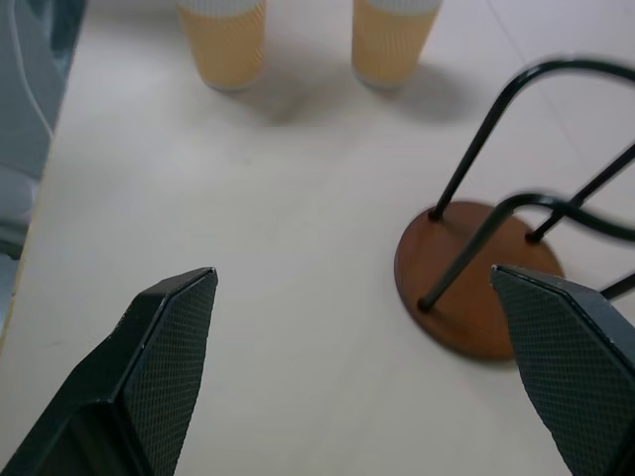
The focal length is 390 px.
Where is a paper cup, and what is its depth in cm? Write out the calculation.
Location: (223, 29)
Endpoints: (190, 45), (262, 45)
Size in the image = 262 - 190 = 72 px
True size ≈ 5.3 cm
Distance = focal length · true size / size in the image = 390 · 5.3 / 72 = 28.7 cm
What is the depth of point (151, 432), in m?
0.063
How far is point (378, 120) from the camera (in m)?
0.309
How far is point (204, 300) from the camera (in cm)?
9.2
